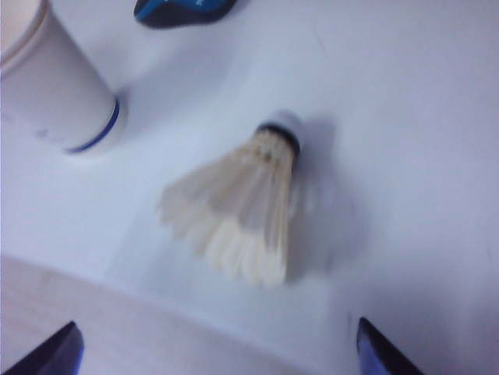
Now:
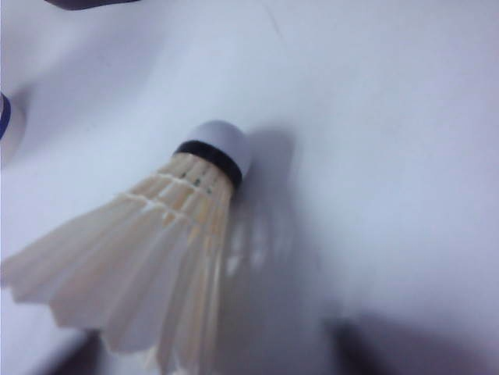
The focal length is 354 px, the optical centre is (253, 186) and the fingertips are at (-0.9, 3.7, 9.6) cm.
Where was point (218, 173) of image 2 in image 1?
[286, 144]
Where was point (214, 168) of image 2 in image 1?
[283, 140]
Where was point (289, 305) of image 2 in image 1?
[333, 233]
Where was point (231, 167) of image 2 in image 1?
[294, 140]
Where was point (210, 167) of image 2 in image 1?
[281, 139]
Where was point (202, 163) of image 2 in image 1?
[276, 136]
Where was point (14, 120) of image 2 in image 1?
[120, 113]
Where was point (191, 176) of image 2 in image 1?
[270, 144]
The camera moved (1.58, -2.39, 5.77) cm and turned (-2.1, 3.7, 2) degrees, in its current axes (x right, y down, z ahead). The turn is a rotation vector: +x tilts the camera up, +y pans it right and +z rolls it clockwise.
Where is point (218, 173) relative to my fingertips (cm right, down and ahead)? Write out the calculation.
Match in image 1: (286, 144)
Lens distortion: small
With the camera's turn undone = (286, 144) rotated by (2.1, -3.7, -2) degrees = (261, 130)
Parallax in x = 261 - 218 = 43 px
Pixels from centre = 261 - 253 = 8 px
Depth = (focal length × move right - pixels from centre × move ahead) / parallax = (354 × 1.58 - 8 × 5.77) / 43 = (559.32 - 46.16) / 43 = 513.16 / 43 = 11.9 cm
Right of the camera = (x - centre x) × depth / focal length = (218 - 253) × 11.9 / 354 = -1.2 cm
Down from the camera = (y - centre y) × depth / focal length = (173 - 186) × 11.9 / 354 = -0.4 cm
From the fingertips = (right, down, depth) - fingertips = (-1.2, -0.4, 11.9) - (-0.9, 3.7, 9.6) = (-0.3, -4.1, 2.3) cm
Between the fingers? no
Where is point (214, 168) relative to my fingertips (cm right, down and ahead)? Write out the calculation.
Match in image 1: (283, 140)
Lens distortion: small
With the camera's turn undone = (283, 140) rotated by (2.1, -3.7, -2) degrees = (258, 126)
Parallax in x = 258 - 214 = 44 px
Pixels from centre = 258 - 253 = 5 px
Depth = (focal length × move right - pixels from centre × move ahead) / parallax = (354 × 1.58 - 5 × 5.77) / 44 = (559.32 - 28.85) / 44 = 530.47 / 44 = 12.1 cm
Right of the camera = (x - centre x) × depth / focal length = (214 - 253) × 12.1 / 354 = -1.3 cm
Down from the camera = (y - centre y) × depth / focal length = (168 - 186) × 12.1 / 354 = -0.6 cm
From the fingertips = (right, down, depth) - fingertips = (-1.3, -0.6, 12.1) - (-0.9, 3.7, 9.6) = (-0.4, -4.3, 2.5) cm
Between the fingers? no
